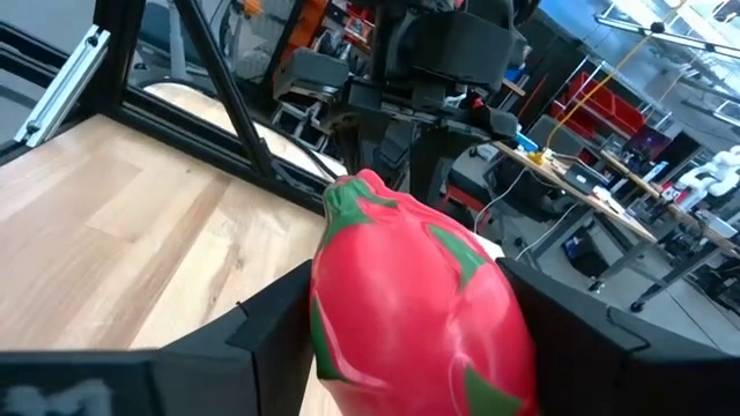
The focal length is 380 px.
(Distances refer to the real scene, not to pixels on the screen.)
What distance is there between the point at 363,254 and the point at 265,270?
0.38 metres

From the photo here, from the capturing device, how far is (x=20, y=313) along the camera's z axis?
27.2cm

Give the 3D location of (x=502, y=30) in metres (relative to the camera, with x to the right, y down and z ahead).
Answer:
(0.075, -0.103, 0.213)

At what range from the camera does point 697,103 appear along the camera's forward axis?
159.59 inches

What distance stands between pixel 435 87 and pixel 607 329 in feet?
0.71

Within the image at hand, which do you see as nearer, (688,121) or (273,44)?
(273,44)

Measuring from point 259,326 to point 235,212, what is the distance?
432mm

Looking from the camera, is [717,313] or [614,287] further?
[717,313]

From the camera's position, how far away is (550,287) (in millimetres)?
83

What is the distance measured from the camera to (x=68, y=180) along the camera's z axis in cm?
37.7

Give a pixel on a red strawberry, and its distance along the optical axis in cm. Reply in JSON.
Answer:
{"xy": [412, 312], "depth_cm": 6.8}

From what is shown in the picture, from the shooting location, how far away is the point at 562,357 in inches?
2.87

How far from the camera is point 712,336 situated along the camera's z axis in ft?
11.34

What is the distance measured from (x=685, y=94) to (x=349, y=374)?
5491 millimetres

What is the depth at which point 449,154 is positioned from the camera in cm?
27.8

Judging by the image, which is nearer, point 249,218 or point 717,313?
point 249,218

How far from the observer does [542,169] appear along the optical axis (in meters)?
2.26

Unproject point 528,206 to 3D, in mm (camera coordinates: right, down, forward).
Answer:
(1186, -30, 2805)
